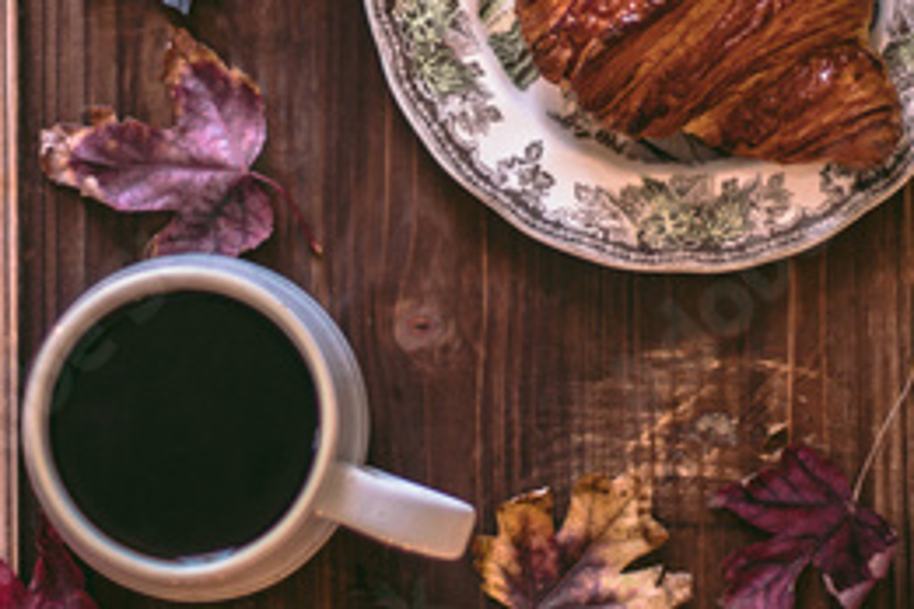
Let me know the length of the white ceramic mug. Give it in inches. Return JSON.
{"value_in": 5.2}
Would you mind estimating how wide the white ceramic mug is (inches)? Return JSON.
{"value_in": 3.7}
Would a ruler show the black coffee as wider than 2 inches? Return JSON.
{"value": true}
